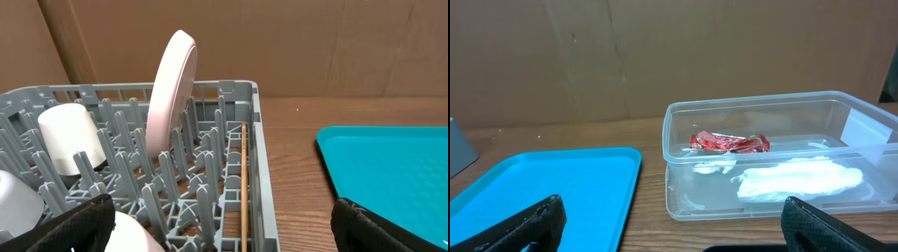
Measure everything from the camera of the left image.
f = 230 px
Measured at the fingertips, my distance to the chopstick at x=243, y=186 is 8in.
